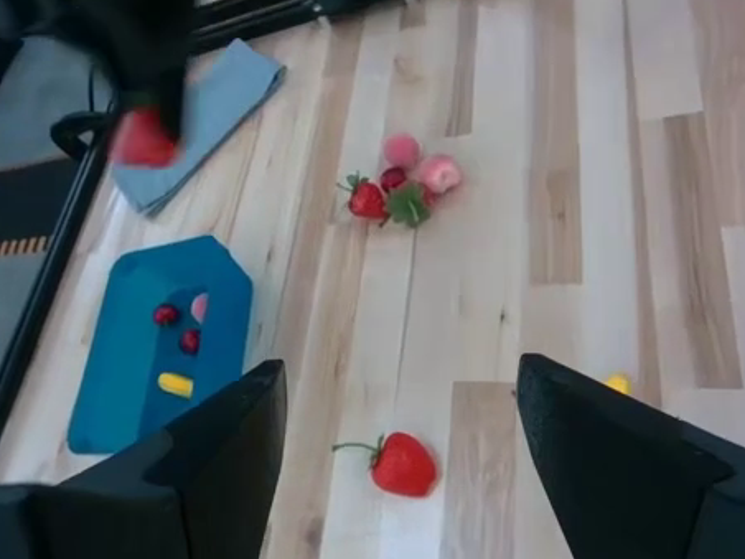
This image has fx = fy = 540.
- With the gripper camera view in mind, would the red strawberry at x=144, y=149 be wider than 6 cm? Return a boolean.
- False
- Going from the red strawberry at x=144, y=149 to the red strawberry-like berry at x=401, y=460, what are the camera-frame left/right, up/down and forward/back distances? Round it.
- 14 cm to the right; 19 cm down; 8 cm forward
